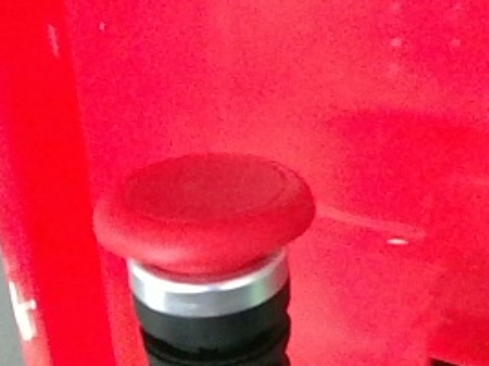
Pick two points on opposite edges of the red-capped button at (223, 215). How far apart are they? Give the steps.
Real span ≈ 3.9 cm
Edges: (96, 215), (314, 215)
Span in the image = 314 - 96 = 218 px
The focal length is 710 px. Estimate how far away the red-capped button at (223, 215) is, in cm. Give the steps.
Depth = focal length × real span / span in the image = 710 × 3.9 / 218 = 12.7 cm
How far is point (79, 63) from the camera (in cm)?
25.3
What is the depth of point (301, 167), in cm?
23.7
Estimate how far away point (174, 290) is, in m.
0.121
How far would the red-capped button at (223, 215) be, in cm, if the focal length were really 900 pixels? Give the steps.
Depth = focal length × real span / span in the image = 900 × 3.9 / 218 = 16.1 cm
